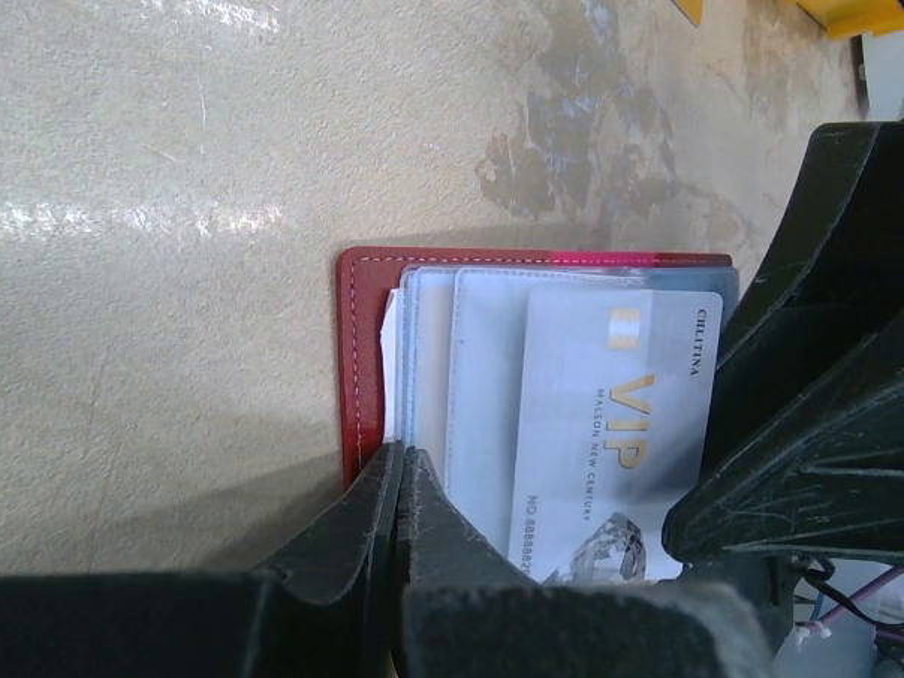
Operator: Can you see if the card holder located at column 350, row 359 is left of the fingertips?
[A] Yes
[B] No
Robot: [A]
Operator: Is the silver-grey VIP credit card located at column 605, row 419 further left than the gripper is?
[A] No
[B] Yes
Robot: [A]
Operator: what's the forward distance to the silver-grey VIP credit card located at column 605, row 419 from the fingertips along the approach axis
Report lengths in inches.
Robot: 0.4 inches.
Operator: How far from the camera would you say the card holder located at column 350, row 359 is?
[A] 2.9 inches
[B] 20.7 inches
[C] 10.7 inches
[D] 5.5 inches
Robot: [D]
